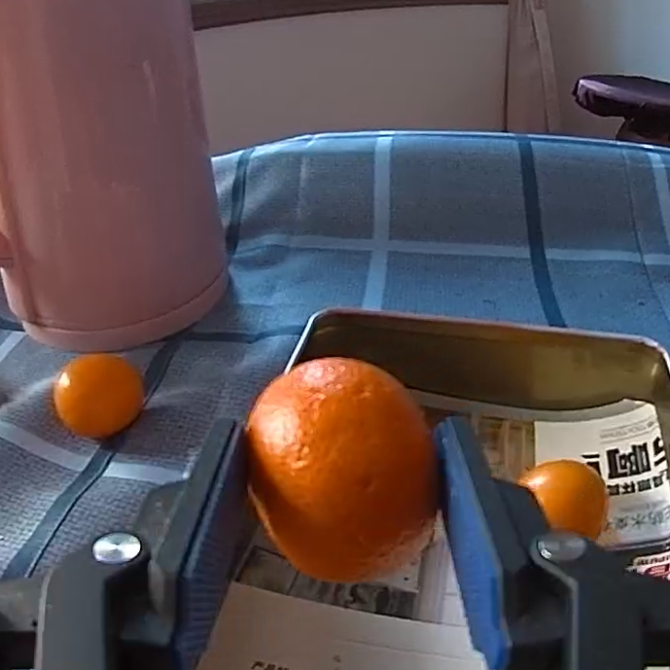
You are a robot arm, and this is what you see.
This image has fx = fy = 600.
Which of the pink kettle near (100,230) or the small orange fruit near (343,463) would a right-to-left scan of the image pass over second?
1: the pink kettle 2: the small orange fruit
1: the pink kettle
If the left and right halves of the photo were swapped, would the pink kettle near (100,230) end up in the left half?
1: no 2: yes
1: no
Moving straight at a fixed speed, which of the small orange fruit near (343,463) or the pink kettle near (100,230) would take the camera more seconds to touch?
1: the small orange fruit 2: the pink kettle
2: the pink kettle
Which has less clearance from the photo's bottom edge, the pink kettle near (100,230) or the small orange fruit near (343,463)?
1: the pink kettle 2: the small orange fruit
2: the small orange fruit
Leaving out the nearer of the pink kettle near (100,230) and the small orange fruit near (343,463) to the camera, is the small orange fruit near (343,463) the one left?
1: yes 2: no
2: no
